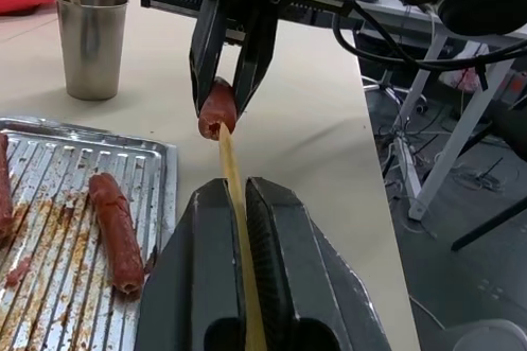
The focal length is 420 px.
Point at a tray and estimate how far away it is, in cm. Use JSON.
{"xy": [39, 348], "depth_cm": 18.2}
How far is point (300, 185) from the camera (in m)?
0.32
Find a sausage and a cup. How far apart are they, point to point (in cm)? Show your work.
Sausage: pixel (112, 208), depth ~ 23.8 cm
Cup: pixel (91, 24), depth ~ 35.8 cm
Difference across the image ~ 15.3 cm
Depth difference = 35.8 - 23.8 = 12.0 cm
Straight-line distance = sqrt(difference across the image**2 + depth difference**2) = sqrt(15.3**2 + 12.0**2) = 19.4 cm
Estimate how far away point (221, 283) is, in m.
0.06
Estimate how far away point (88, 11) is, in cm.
35.1
